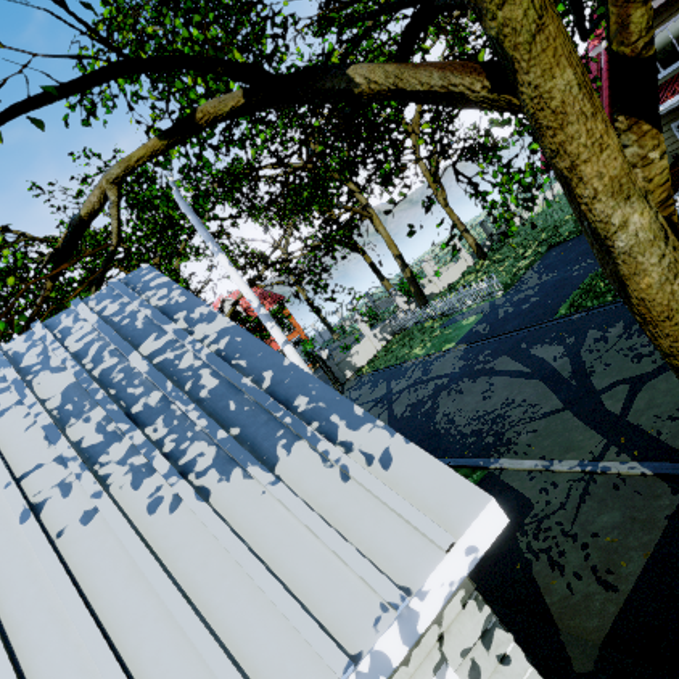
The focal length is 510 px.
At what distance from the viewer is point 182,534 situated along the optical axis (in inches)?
142

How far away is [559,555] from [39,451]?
6.92 meters

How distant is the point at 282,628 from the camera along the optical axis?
308 centimetres

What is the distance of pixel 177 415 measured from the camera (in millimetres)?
4403

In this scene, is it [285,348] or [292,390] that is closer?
[292,390]

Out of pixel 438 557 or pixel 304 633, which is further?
pixel 438 557

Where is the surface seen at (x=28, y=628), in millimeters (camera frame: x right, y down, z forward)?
(-1986, 1838, 3268)

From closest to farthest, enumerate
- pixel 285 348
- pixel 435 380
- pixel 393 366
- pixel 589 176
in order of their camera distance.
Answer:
pixel 589 176 < pixel 285 348 < pixel 435 380 < pixel 393 366

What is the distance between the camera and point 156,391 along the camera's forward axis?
4647 millimetres

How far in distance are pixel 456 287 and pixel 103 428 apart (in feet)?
97.1

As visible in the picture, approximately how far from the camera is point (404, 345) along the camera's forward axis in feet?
91.7

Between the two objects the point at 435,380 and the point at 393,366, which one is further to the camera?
the point at 393,366

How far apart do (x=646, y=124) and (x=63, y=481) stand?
5.33 meters

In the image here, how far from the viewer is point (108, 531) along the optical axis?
369cm

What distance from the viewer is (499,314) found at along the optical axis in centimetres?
2137

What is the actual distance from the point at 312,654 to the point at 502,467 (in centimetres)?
866

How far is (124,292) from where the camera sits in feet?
19.0

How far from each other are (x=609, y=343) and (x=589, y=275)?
614cm

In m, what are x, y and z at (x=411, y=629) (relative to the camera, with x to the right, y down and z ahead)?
(0.42, 1.72, 3.07)

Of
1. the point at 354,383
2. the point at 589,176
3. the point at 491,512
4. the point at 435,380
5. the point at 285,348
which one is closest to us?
the point at 491,512

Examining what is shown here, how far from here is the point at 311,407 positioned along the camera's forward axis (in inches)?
168

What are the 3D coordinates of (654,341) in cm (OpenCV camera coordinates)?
(254, 2, 420)

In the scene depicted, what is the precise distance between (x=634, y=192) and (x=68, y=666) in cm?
488
